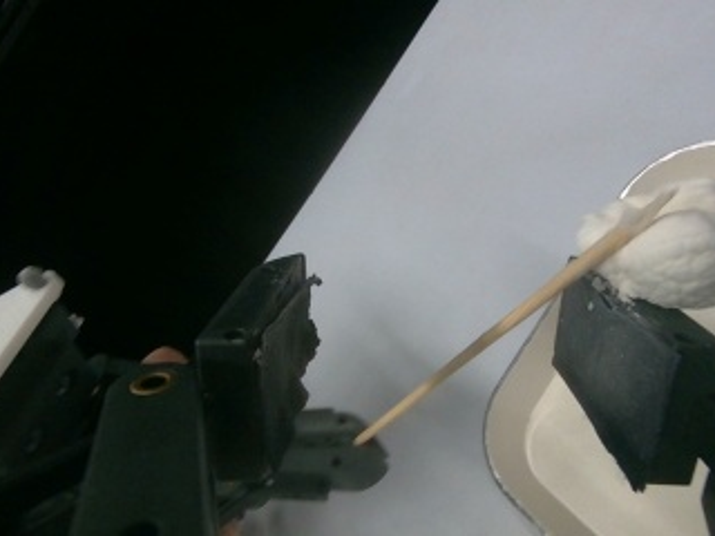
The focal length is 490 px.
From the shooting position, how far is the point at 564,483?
0.172 metres

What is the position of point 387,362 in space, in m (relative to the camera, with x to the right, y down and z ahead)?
(0.018, 0.054, 0.278)

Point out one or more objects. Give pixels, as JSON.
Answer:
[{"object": "white marshmallow", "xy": [680, 255]}]

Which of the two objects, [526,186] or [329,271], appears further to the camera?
[329,271]

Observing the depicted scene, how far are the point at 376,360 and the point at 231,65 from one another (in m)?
0.705

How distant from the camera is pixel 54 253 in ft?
2.895

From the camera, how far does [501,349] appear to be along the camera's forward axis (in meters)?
0.222

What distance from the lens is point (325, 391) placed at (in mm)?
311

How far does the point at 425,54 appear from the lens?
43.0 cm

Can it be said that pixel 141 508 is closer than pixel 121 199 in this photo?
Yes

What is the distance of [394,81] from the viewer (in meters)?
0.453

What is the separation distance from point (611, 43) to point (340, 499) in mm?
288

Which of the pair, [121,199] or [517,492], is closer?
[517,492]

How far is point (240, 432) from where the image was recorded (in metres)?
0.077

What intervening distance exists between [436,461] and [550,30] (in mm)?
273

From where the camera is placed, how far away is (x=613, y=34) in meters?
0.262

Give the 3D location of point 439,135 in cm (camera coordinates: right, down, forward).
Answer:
(6.0, -9.7, 35.0)

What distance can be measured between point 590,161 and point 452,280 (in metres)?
0.093
